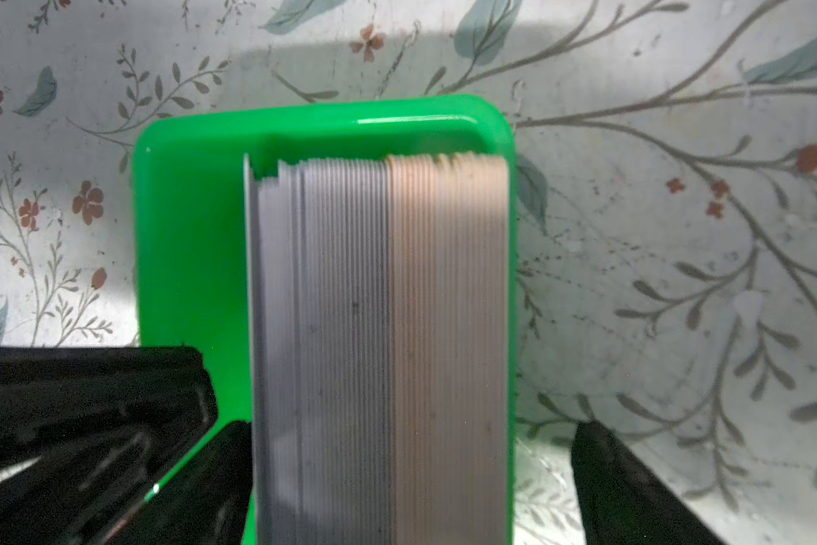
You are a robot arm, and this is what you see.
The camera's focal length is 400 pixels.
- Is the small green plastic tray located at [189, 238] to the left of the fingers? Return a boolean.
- true
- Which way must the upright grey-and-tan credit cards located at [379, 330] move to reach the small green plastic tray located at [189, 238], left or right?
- left
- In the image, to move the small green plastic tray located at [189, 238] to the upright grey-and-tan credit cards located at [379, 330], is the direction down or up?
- down
